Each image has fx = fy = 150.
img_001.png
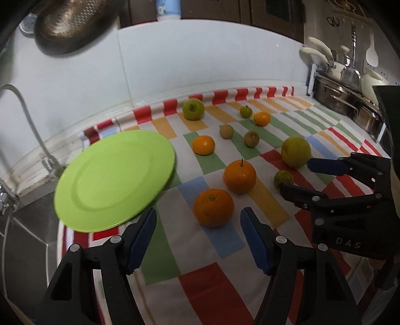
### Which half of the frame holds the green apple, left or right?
Right.

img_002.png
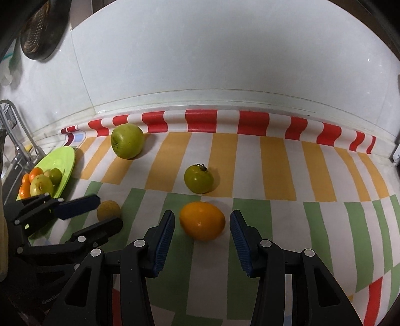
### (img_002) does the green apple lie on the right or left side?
Left.

